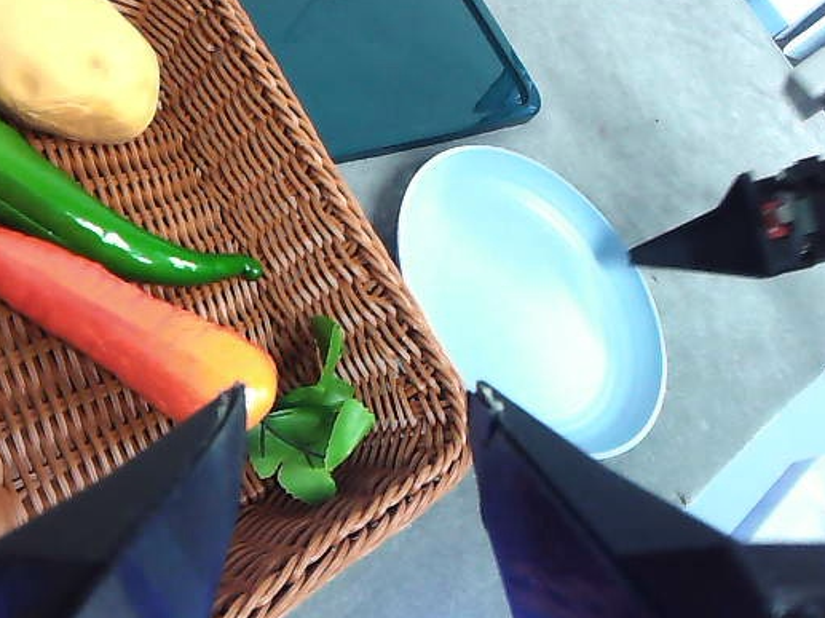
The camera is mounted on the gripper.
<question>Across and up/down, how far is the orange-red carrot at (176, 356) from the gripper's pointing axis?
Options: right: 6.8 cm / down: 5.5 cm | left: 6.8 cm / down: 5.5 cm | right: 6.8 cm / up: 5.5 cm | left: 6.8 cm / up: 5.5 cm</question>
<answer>left: 6.8 cm / down: 5.5 cm</answer>
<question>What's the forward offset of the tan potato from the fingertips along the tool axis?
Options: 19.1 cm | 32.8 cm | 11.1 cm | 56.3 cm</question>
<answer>19.1 cm</answer>
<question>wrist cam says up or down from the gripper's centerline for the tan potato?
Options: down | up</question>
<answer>up</answer>
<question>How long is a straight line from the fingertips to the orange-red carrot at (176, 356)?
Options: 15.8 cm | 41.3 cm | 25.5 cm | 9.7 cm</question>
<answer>15.8 cm</answer>
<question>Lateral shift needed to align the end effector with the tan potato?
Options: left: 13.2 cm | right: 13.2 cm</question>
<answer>left: 13.2 cm</answer>
